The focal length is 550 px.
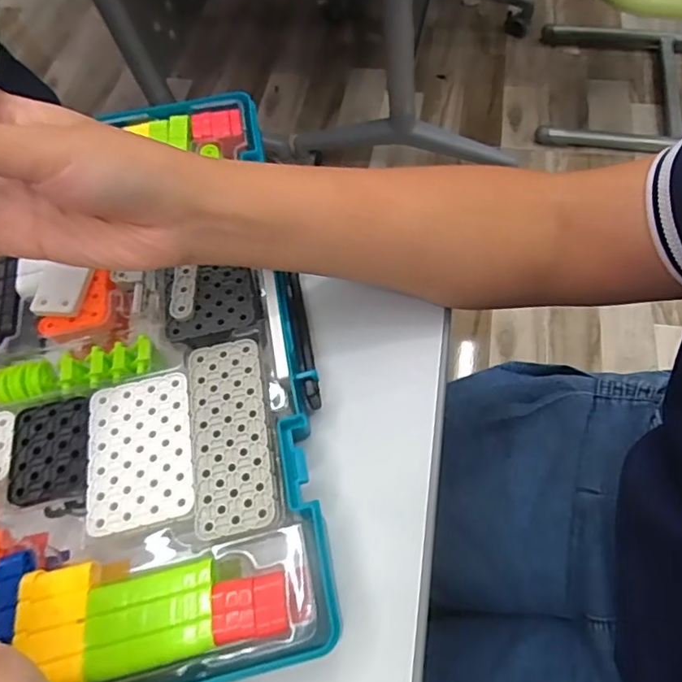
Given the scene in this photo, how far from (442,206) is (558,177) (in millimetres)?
80

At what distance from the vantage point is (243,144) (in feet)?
1.26

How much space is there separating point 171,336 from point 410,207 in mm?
153

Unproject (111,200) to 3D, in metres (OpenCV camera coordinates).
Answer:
(-0.098, -0.062, 0.251)

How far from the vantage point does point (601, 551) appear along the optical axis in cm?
38.4

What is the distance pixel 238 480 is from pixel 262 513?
2.1 cm

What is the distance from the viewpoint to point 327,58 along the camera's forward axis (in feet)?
4.59

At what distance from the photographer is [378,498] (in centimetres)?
30.7

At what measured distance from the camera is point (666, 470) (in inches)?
12.13

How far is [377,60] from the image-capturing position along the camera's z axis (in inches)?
52.21

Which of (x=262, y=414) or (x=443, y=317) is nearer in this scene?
(x=262, y=414)

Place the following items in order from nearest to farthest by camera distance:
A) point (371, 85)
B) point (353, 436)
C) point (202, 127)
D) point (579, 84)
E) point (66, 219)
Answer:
point (66, 219) < point (353, 436) < point (202, 127) < point (579, 84) < point (371, 85)

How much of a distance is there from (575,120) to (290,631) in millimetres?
1256

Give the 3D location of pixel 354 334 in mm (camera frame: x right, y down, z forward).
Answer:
(10, -5, 354)

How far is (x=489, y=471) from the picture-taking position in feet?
1.44

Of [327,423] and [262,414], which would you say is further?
[327,423]

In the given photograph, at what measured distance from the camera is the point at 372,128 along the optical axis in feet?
3.45

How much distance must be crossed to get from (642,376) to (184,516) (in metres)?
0.40

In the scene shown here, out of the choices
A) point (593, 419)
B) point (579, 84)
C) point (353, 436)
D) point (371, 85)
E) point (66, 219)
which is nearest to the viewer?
point (66, 219)

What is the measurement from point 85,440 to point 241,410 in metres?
0.08

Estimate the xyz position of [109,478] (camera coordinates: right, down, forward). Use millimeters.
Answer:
(-112, 67, 293)

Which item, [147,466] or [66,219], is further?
[147,466]

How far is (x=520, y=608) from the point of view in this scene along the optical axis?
1.454 ft
